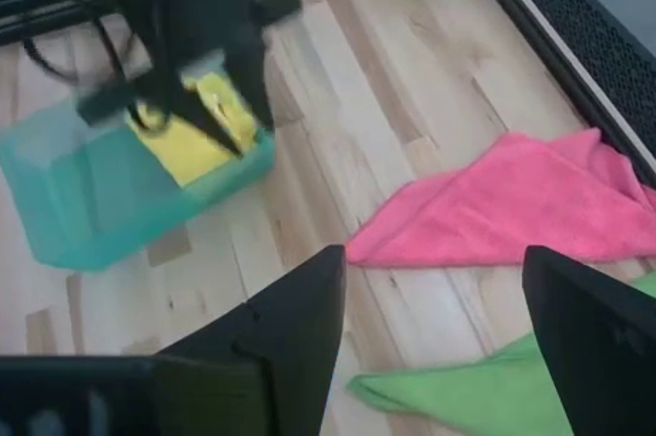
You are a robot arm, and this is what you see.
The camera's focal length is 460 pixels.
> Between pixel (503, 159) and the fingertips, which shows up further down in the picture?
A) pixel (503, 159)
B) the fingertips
B
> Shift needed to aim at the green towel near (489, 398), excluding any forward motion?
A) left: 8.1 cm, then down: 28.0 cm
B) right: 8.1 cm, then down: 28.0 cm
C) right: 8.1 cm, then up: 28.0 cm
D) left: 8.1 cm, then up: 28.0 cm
B
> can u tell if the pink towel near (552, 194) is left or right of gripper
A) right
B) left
A
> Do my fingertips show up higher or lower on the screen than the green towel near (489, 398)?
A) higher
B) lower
A
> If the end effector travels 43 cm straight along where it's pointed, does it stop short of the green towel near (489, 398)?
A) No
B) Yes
A
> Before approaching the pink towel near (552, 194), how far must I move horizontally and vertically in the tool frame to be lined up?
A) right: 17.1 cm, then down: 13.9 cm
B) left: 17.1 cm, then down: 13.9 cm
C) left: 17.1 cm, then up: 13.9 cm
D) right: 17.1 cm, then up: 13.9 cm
A
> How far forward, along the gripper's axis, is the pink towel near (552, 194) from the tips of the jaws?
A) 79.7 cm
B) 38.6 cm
B
